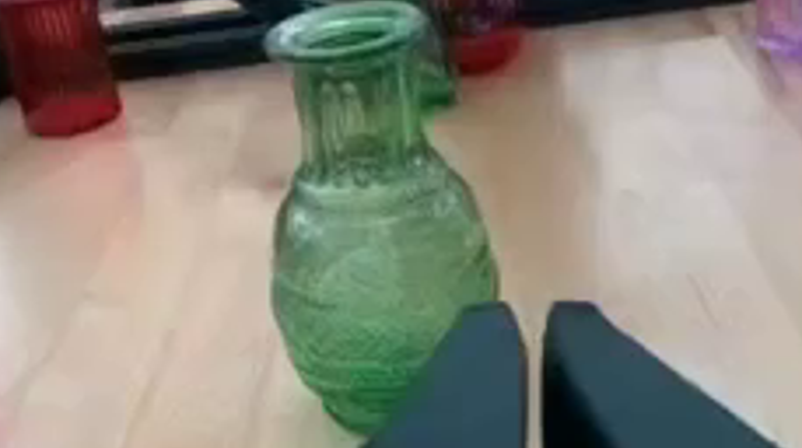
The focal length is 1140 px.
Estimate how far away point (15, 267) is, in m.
0.53
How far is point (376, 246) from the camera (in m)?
0.33
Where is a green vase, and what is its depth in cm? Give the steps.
Pixel: (386, 264)
Opposite edges: (275, 239), (464, 186)
Size in pixels = sqrt((464 - 275)**2 + (239 - 186)**2) = 196 px
Real size ~ 5.9 cm
Depth = focal length * real size / size in pixels = 1140 * 5.9 / 196 = 34.3 cm
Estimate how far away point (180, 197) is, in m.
0.57
